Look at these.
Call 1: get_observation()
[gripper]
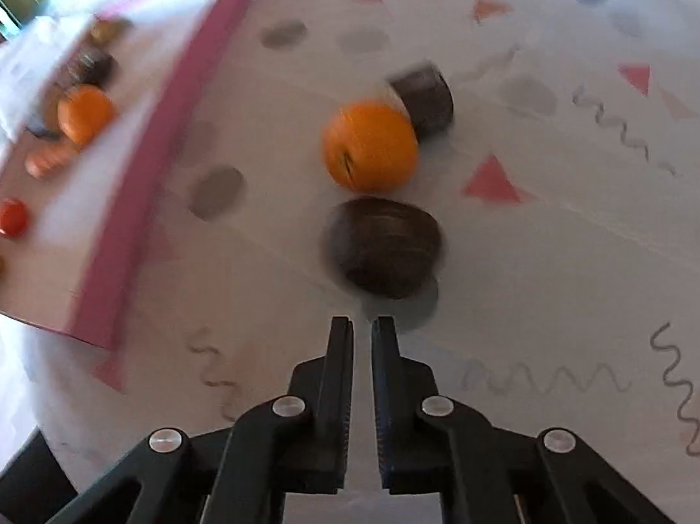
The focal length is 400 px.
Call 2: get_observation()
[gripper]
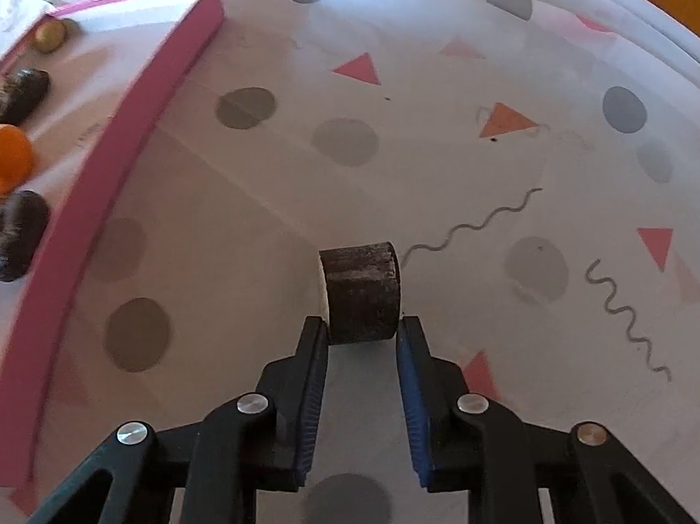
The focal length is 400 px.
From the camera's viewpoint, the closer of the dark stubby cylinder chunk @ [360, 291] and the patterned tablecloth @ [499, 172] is the dark stubby cylinder chunk.
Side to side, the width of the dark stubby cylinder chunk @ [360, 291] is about 0.9 inches.
